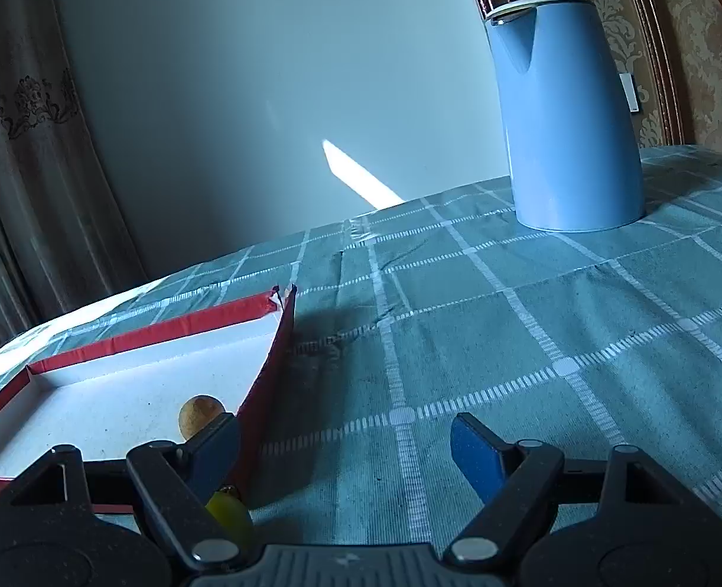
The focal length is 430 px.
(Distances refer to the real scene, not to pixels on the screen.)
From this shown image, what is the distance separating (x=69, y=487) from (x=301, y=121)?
113.0 cm

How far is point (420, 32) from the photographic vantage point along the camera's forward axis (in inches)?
36.10

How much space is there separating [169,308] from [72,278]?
859 mm

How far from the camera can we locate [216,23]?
1009mm

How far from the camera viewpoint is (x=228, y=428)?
11.8cm

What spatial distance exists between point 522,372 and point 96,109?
1.497m

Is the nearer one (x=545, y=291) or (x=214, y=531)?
(x=214, y=531)

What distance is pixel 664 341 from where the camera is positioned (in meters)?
0.201

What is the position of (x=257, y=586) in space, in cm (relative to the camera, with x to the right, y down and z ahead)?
(-1.3, 3.8, 4.7)

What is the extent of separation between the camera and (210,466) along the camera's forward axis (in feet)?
0.339

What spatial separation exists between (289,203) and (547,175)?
2.922ft

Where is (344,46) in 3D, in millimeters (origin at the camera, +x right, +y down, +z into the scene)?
(-35, -612, 976)

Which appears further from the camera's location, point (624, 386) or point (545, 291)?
point (545, 291)

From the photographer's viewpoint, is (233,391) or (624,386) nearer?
(624,386)

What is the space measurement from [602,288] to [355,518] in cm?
22.1

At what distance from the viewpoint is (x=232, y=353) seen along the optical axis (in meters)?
0.338

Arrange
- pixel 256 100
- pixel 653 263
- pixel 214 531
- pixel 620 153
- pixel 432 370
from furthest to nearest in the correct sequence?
pixel 256 100 > pixel 620 153 > pixel 653 263 > pixel 432 370 > pixel 214 531

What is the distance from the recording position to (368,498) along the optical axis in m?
0.173

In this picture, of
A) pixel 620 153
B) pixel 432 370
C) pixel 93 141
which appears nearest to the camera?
pixel 432 370

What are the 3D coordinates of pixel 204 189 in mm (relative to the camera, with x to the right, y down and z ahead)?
(-458, -310, 1220)

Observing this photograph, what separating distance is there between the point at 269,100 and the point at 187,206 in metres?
0.416

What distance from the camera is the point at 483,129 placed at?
0.980 m

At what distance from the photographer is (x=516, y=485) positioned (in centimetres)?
7.3
